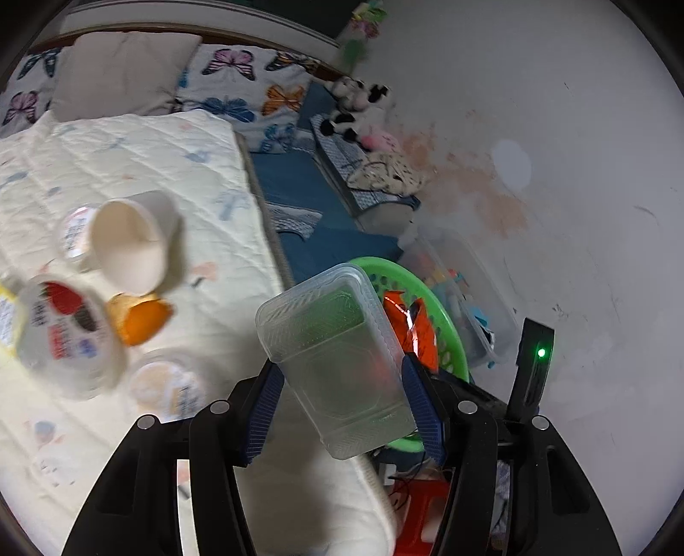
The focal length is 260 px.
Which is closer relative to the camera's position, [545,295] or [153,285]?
[153,285]

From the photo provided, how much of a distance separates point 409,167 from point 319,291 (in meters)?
1.071

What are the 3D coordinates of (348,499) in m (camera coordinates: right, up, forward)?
(0.006, -0.179, 0.175)

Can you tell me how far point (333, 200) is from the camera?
41.17 inches

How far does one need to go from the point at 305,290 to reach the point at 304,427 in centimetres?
14.0

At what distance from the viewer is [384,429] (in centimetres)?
12.2

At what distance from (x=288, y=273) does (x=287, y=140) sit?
1.008m

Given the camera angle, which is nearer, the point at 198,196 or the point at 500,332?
the point at 198,196

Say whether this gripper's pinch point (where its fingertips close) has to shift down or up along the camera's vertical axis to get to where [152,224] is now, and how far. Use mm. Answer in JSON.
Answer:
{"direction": "up", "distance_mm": 79}

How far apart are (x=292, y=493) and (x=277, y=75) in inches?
48.03

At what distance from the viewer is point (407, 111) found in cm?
100.2

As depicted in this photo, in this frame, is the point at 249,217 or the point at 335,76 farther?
the point at 335,76

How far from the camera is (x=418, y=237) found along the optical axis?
69.4cm

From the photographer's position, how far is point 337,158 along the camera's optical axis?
1.048 m

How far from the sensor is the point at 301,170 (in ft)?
3.491

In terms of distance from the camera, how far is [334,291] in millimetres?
114

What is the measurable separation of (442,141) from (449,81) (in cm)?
32.0

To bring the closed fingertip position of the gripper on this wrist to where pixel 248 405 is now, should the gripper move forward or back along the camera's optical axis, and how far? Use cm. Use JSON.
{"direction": "back", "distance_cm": 5.2}

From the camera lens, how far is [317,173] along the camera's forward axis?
1125 mm

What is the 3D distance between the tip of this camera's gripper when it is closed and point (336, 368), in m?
0.012

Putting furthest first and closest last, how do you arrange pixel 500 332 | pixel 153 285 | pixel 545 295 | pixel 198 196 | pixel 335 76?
pixel 335 76, pixel 500 332, pixel 545 295, pixel 198 196, pixel 153 285

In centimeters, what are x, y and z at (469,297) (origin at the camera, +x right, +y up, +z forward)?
(45.8, -2.2, 86.8)

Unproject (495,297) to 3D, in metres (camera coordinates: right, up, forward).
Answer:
(0.540, -0.020, 0.812)

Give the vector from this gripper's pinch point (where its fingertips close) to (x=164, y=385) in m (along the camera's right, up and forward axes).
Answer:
(-0.117, -0.027, 0.007)

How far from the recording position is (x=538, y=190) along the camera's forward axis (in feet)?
2.133

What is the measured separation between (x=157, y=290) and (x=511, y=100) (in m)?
1.159

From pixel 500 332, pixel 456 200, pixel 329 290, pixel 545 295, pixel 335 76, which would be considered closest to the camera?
pixel 329 290
